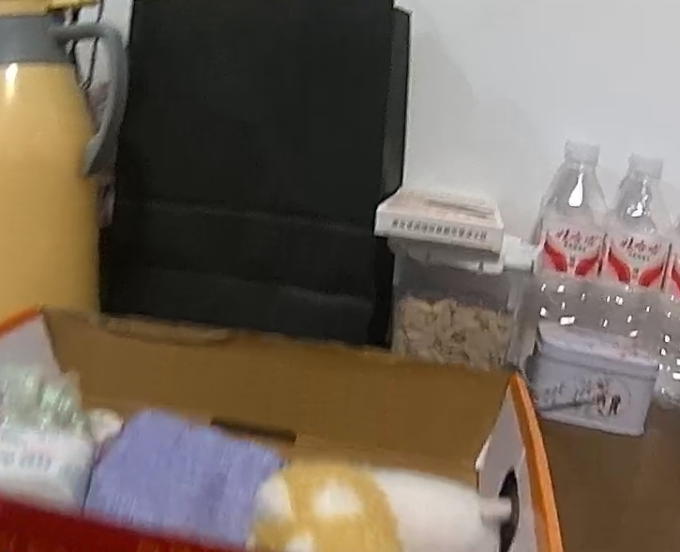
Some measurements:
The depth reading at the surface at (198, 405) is 460 mm.
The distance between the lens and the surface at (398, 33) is 569 mm.
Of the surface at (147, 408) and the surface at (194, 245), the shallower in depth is the surface at (147, 408).
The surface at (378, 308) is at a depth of 604 mm.
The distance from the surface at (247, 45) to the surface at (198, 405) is 325 mm.
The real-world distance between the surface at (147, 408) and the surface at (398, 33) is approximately 367 mm.
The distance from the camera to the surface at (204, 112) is 615 mm.
